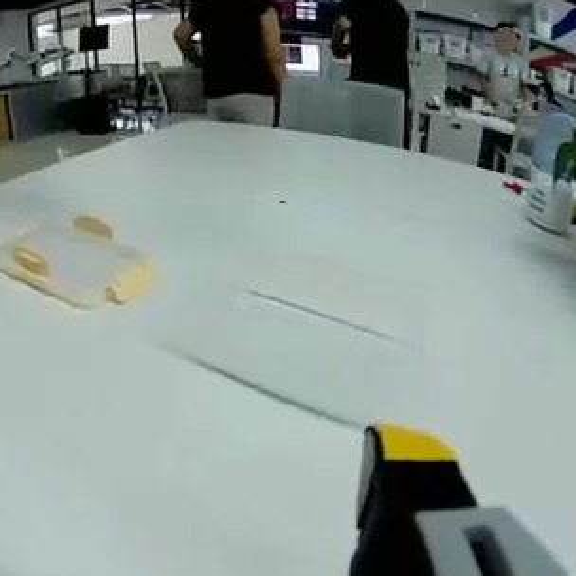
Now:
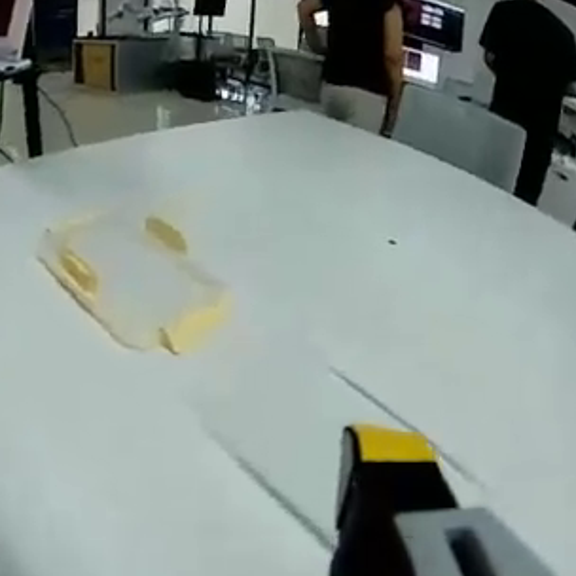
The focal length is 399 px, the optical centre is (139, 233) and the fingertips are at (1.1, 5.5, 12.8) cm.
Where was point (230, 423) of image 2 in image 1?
[179, 339]
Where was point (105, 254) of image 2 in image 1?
[47, 252]
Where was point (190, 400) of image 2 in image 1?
[143, 332]
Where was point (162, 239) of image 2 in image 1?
[90, 231]
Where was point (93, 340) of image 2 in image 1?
[52, 311]
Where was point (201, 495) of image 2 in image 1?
[172, 388]
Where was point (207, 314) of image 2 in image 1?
[138, 272]
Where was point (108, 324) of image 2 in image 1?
[62, 296]
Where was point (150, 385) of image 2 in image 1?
[108, 330]
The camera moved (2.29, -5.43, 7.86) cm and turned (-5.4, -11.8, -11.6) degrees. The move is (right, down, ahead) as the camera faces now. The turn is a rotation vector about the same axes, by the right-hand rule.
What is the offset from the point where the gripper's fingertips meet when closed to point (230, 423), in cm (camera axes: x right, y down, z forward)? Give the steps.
Match in image 1: (179, 339)
Lens distortion: too large to triangulate
Depth ≈ 22.9 cm
Right of the camera ≈ 5.8 cm
Down from the camera ≈ 12.1 cm
From the fingertips = (right, down, depth) - fingertips = (5.8, 12.1, 22.9) - (1.1, 5.5, 12.8) = (4.7, 6.6, 10.1) cm
Between the fingers? no
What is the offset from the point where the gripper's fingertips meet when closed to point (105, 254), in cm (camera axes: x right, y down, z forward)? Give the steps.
Match in image 1: (47, 252)
Lens distortion: small
Without the rotation = (47, 252) rotated by (5.4, 11.8, 11.6) degrees = (132, 204)
Shift in y = 204 - 254 = -50 px
Pixels from centre = 204 - 233 = -29 px
Depth = (focal length * move down - pixels from centre * move ahead) / shift = (399 * (-5.43) - (-29) * 7.86) / (-50) = (-2166.57 - (-227.94)) / (-50) = -1938.63 / (-50) = 38.8 cm
Right of the camera = (x - centre x) * depth / focal length = (105 - 139) * 38.8 / 399 = -3.3 cm
Down from the camera = (y - centre y) * depth / focal length = (254 - 233) * 38.8 / 399 = 2.0 cm
From the fingertips = (right, down, depth) - fingertips = (-3.3, 2.0, 38.8) - (1.1, 5.5, 12.8) = (-4.4, -3.5, 26.0) cm
Between the fingers? no
